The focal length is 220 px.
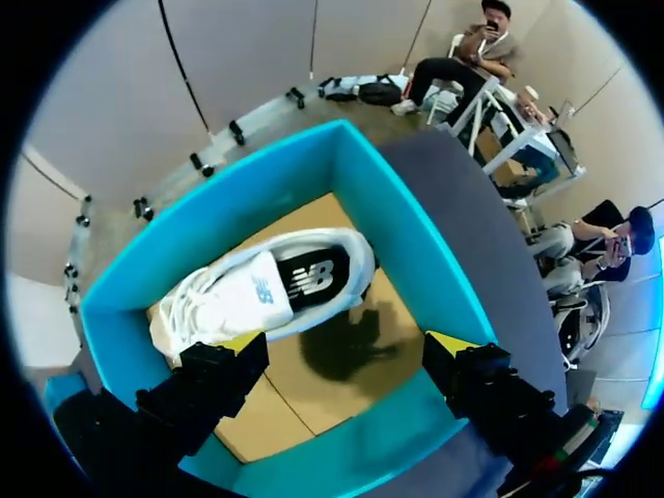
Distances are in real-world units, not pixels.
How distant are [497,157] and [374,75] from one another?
4.304 feet

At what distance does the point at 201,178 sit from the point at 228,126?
378 mm

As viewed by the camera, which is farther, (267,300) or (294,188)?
(294,188)

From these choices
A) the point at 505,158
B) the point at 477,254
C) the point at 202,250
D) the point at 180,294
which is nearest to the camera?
the point at 180,294

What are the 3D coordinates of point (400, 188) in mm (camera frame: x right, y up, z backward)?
(44, 54, -168)

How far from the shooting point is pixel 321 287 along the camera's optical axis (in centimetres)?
23.0

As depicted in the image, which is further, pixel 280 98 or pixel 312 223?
pixel 280 98

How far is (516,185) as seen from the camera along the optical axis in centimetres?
91.5

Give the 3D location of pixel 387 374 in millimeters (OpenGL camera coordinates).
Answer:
(56, -160, -262)

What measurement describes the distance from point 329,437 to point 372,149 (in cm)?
33.9

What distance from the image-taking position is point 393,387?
0.845ft

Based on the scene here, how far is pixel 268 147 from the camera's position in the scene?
163 millimetres

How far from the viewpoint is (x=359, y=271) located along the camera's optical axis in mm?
165

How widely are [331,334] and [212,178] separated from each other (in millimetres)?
222

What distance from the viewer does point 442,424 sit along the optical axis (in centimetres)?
14.5

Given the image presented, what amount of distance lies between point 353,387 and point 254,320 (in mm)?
170

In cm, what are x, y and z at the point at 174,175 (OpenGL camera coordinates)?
(-110.1, 51.1, -101.6)

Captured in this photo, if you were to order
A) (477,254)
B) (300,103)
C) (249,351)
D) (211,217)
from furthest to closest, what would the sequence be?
(300,103) → (477,254) → (211,217) → (249,351)

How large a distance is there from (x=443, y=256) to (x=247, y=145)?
141.5 cm

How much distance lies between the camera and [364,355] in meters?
0.265

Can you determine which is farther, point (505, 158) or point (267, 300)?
point (505, 158)

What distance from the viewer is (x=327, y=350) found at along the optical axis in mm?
260

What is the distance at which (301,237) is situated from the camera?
201 mm
